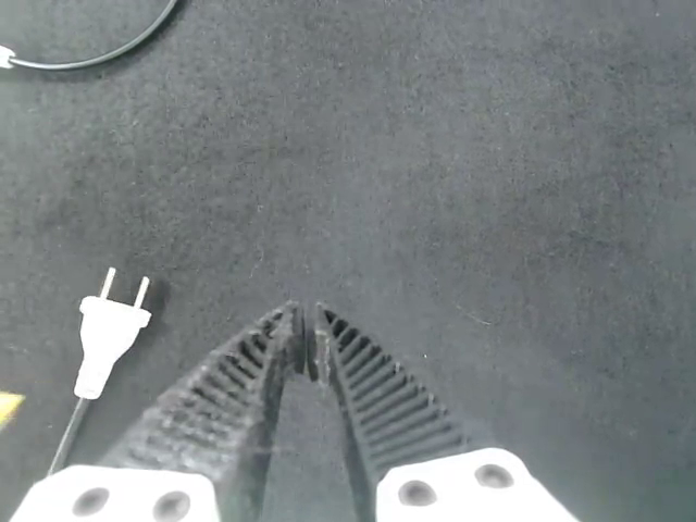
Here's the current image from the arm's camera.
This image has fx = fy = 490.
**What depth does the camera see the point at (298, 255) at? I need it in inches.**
Around 7.9 inches.

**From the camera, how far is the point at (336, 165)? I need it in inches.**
Close to 8.0 inches.

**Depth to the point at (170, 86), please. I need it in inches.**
The point at (170, 86) sits about 8.0 inches away.

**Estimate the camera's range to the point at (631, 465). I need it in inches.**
The depth is 7.7 inches.

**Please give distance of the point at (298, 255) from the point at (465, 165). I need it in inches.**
Around 3.0 inches.

